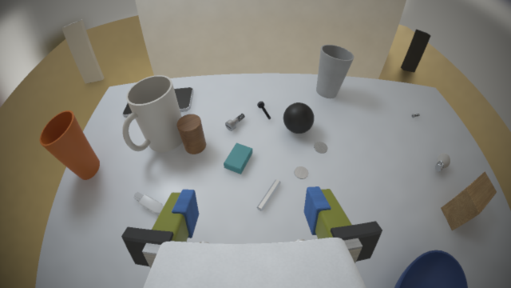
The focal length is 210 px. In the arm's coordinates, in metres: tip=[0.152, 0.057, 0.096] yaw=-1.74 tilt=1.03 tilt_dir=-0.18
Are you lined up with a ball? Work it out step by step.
Ball: pixel (299, 118)
Where the gripper would land, going straight down: (250, 253)
Offset right in the image ≈ 0.084 m
Offset up in the image ≈ 0.196 m
Image right, in the arm's axes = (cos(yaw), sin(yaw)) = (cos(-1.74), sin(-1.74)) = (-0.168, -0.986)
Image up, in the arm's axes = (-sin(yaw), cos(yaw)) = (0.986, -0.168)
Move = offset right * image right + offset up * image up = 0.084 * (-0.168, -0.986) + 0.196 * (0.986, -0.168) = (0.179, -0.116) m
New position = tip + move = (0.152, 0.057) + (0.179, -0.116) = (0.331, -0.059) m
Length of the move = sqrt(0.179^2 + (-0.116)^2) = 0.213 m
Lined up (within 0.02 m)? 0.213 >= 0.02, so no
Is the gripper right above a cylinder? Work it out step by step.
Cylinder: pixel (192, 134)
Where the gripper would land, going straight down: (250, 253)
Offset right in the image ≈ -0.083 m
Offset up in the image ≈ 0.160 m
Image right, in the arm's axes = (cos(yaw), sin(yaw)) = (cos(-1.74), sin(-1.74)) = (-0.168, -0.986)
Image up, in the arm's axes = (-sin(yaw), cos(yaw)) = (0.986, -0.168)
Move = offset right * image right + offset up * image up = -0.083 * (-0.168, -0.986) + 0.160 * (0.986, -0.168) = (0.172, 0.055) m
New position = tip + move = (0.152, 0.057) + (0.172, 0.055) = (0.324, 0.112) m
Length of the move = sqrt(0.172^2 + 0.055^2) = 0.181 m
Lined up (within 0.02 m)? 0.181 >= 0.02, so no
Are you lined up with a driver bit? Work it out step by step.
Driver bit: pixel (268, 195)
Where the gripper would land, going straight down: (250, 253)
Offset right in the image ≈ 0.028 m
Offset up in the image ≈ 0.079 m
Image right, in the arm's axes = (cos(yaw), sin(yaw)) = (cos(-1.74), sin(-1.74)) = (-0.168, -0.986)
Image up, in the arm's axes = (-sin(yaw), cos(yaw)) = (0.986, -0.168)
Move = offset right * image right + offset up * image up = 0.028 * (-0.168, -0.986) + 0.079 * (0.986, -0.168) = (0.073, -0.041) m
New position = tip + move = (0.152, 0.057) + (0.073, -0.041) = (0.225, 0.016) m
Length of the move = sqrt(0.073^2 + (-0.041)^2) = 0.084 m
Lined up (within 0.02 m)? 0.084 >= 0.02, so no
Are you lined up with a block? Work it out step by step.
Block: pixel (238, 158)
Where the gripper would land, going straight down: (250, 253)
Offset right in the image ≈ -0.015 m
Offset up in the image ≈ 0.140 m
Image right, in the arm's axes = (cos(yaw), sin(yaw)) = (cos(-1.74), sin(-1.74)) = (-0.168, -0.986)
Image up, in the arm's axes = (-sin(yaw), cos(yaw)) = (0.986, -0.168)
Move = offset right * image right + offset up * image up = -0.015 * (-0.168, -0.986) + 0.140 * (0.986, -0.168) = (0.141, -0.009) m
New position = tip + move = (0.152, 0.057) + (0.141, -0.009) = (0.293, 0.048) m
Length of the move = sqrt(0.141^2 + (-0.009)^2) = 0.141 m
Lined up (within 0.02 m)? 0.141 >= 0.02, so no
